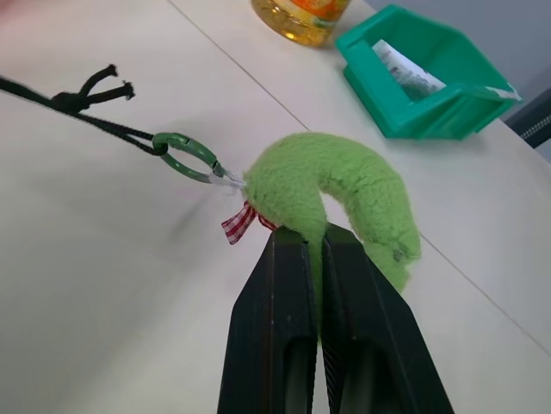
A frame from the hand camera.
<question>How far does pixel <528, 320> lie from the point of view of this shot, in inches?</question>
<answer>11 inches</answer>
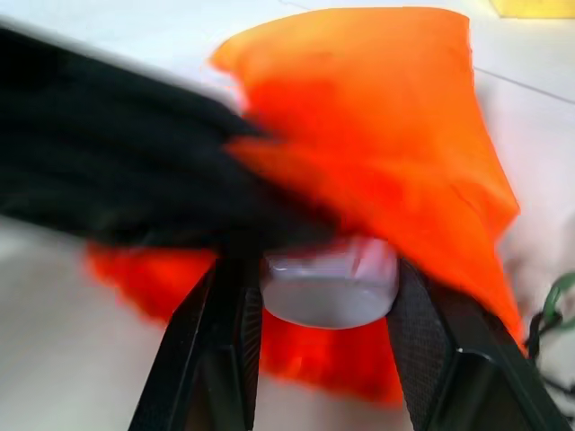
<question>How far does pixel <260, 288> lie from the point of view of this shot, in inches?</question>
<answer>3 inches</answer>
